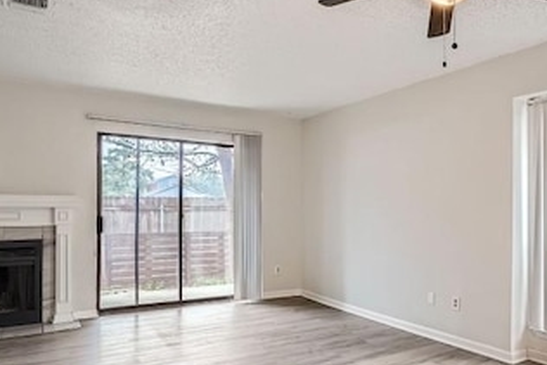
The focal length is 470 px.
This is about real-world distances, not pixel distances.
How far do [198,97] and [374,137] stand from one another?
6.89 feet

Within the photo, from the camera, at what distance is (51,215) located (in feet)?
18.2

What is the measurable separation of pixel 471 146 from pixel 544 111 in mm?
692

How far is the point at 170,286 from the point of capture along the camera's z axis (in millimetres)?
6414

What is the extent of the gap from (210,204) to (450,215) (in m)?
3.49

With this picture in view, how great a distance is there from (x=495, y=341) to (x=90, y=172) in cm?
471

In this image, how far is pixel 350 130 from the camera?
19.0 ft

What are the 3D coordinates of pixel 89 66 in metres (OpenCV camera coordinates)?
(-1.61, -1.04, 4.72)

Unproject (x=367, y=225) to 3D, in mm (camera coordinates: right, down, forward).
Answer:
(1151, 519, 5428)

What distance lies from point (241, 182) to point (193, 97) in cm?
137

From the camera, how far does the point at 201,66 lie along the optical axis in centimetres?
451

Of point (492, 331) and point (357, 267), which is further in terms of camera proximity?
point (357, 267)

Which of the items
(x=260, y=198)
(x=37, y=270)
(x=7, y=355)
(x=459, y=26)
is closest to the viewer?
(x=459, y=26)

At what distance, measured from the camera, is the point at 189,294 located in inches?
258

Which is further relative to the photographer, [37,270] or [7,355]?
[37,270]

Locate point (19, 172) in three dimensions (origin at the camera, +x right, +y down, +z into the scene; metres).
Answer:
(-2.58, -0.09, 5.54)

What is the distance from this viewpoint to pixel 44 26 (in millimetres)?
3780

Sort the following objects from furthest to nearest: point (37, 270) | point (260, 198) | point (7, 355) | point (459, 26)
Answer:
point (260, 198) → point (37, 270) → point (7, 355) → point (459, 26)

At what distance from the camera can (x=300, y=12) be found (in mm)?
3189

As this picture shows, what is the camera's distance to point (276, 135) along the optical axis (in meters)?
6.73

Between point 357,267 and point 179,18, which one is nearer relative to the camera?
point 179,18

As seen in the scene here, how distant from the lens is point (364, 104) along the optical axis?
5545 mm

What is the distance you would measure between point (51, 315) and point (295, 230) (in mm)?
3067
